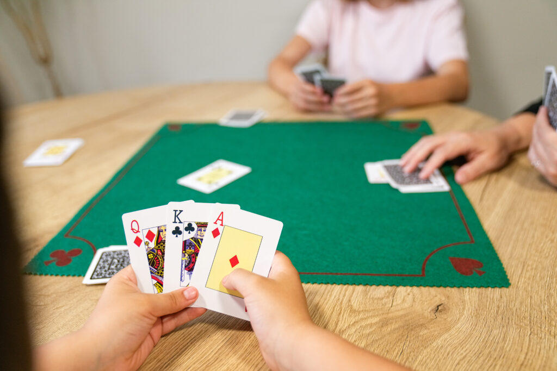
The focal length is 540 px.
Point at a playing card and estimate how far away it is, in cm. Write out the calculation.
Position in the image: (231, 255)
Endpoints: (208, 308), (252, 214)
Span in pixels = √((252 - 208)² + (308 - 214)²) = 104 px
Real span ≈ 9.8 cm
Depth = focal length × real span / span in pixels = 540 × 9.8 / 104 = 50.9 cm
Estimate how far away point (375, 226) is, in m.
0.623
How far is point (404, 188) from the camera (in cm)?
70.1
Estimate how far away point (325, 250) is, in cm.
58.6
